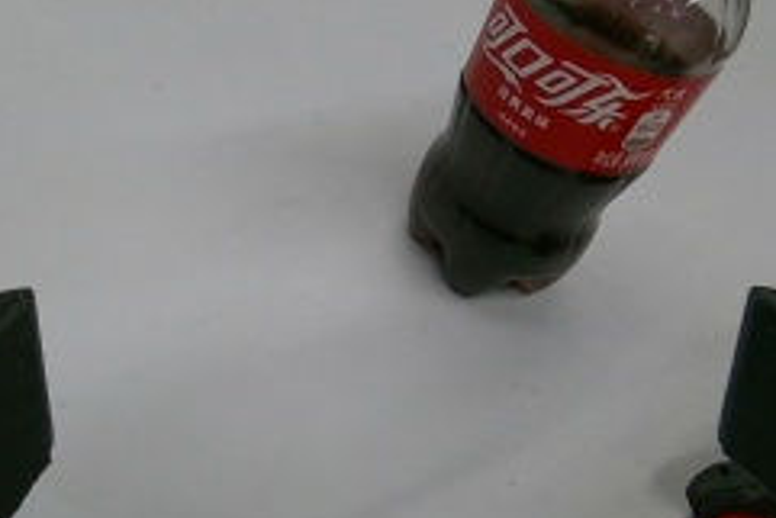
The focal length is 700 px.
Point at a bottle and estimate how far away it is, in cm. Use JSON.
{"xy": [616, 24], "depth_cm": 16.6}
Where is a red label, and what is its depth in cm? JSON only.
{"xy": [587, 111], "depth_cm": 17.6}
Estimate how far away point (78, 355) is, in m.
0.198
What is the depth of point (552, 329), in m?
0.245
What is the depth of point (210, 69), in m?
0.287
